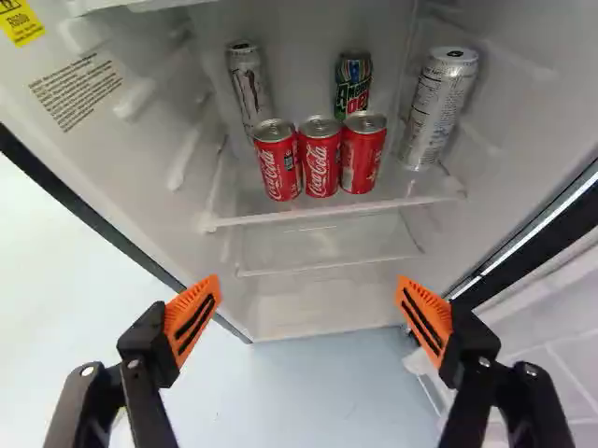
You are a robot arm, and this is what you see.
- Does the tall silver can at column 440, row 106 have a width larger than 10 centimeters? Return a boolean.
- false
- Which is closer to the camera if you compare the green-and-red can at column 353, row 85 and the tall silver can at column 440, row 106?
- the tall silver can
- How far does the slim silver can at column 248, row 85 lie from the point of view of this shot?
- 34.9 centimeters
